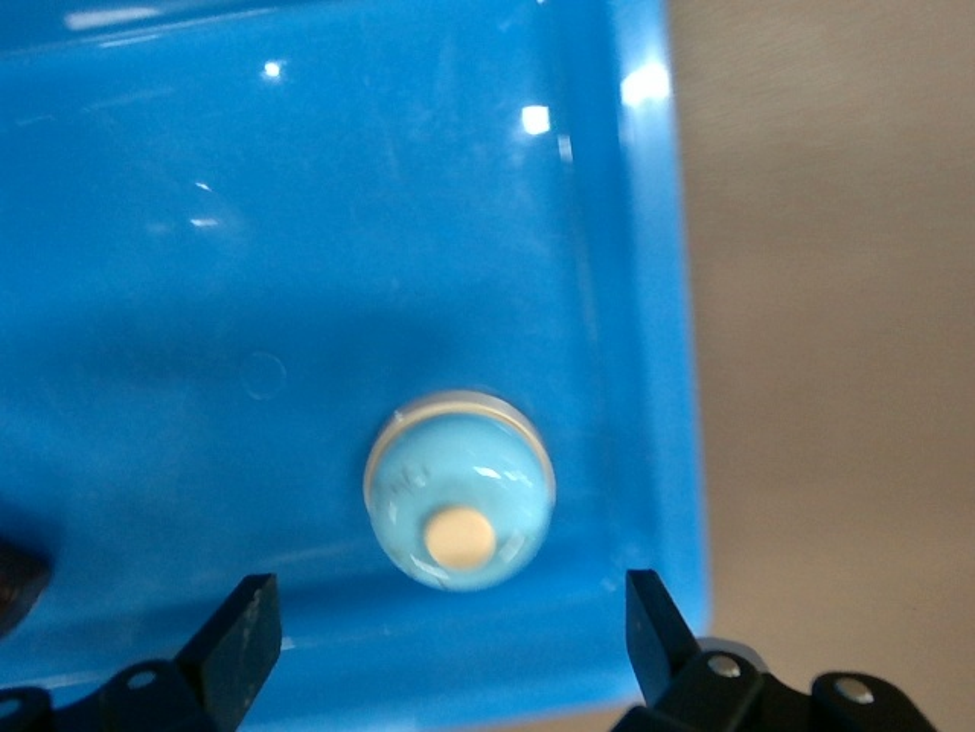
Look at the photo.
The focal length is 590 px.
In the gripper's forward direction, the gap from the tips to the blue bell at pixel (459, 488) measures 0.02 meters.
